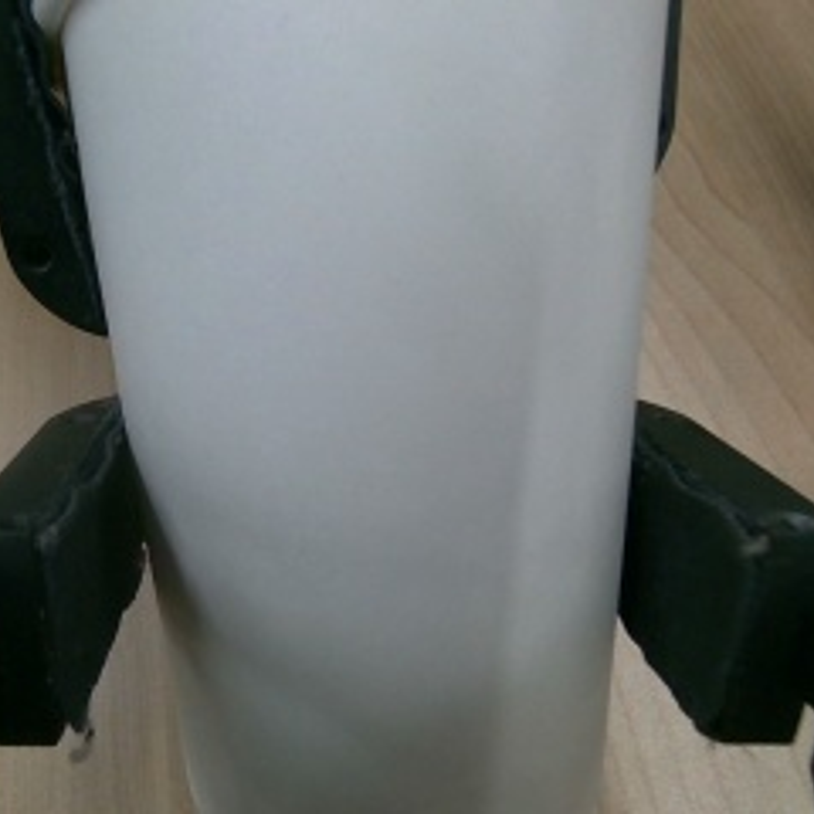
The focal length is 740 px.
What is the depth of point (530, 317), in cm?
6.1
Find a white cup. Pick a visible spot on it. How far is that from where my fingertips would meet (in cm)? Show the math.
Where the fingertips would meet: pixel (358, 449), depth ≈ 11.2 cm
White cup: pixel (367, 161), depth ≈ 5.6 cm
Forward = object depth - fingertip depth = 5.6 - 11.2 = -5.6 cm
Right of the fingertips ≈ -0.4 cm
Down from the fingertips ≈ -2.5 cm
Total distance = sqrt(forward^2 + right^2 + down^2) = sqrt((-5.6)^2 + (-0.4)^2 + (-2.5)^2) = 6.1 cm
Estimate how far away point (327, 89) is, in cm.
5.5
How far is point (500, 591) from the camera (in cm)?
7.0
